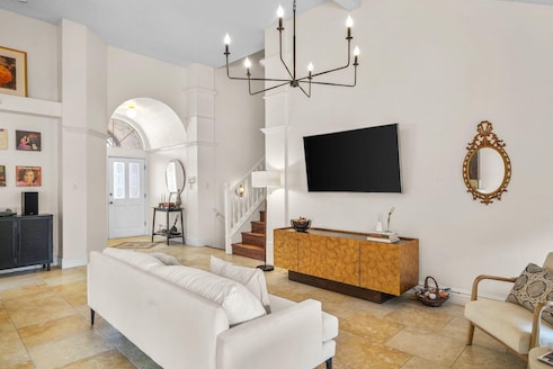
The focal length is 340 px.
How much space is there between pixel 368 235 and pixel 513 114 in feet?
6.42

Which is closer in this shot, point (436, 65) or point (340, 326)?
point (340, 326)

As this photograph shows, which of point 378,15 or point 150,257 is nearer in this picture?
point 150,257

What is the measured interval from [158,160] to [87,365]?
21.3ft

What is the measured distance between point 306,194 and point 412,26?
8.61 ft

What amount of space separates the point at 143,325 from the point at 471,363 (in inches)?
93.8

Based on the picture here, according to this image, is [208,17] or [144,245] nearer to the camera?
[208,17]

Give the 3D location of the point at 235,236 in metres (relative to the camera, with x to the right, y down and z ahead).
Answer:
(-0.79, 1.02, 6.69)

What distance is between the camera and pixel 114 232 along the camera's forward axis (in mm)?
8308

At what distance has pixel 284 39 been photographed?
5.46m

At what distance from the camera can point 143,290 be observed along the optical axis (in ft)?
7.42

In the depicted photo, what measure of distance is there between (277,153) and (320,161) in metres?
0.89

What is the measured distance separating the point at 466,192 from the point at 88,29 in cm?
611

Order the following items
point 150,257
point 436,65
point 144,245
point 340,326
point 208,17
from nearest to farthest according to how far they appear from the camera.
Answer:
point 150,257 < point 340,326 < point 436,65 < point 208,17 < point 144,245

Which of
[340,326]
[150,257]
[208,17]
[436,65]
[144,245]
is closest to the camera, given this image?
[150,257]

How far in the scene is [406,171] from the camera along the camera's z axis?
4152 mm

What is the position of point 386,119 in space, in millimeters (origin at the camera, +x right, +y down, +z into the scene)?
(1398, -820, 4301)

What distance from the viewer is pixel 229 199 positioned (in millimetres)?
6569

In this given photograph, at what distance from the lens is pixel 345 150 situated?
15.2ft

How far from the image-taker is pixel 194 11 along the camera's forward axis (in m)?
5.20

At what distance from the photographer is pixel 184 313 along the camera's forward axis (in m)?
1.86

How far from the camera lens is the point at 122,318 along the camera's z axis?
102 inches

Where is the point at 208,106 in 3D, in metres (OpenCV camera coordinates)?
(-1.46, -1.70, 7.41)
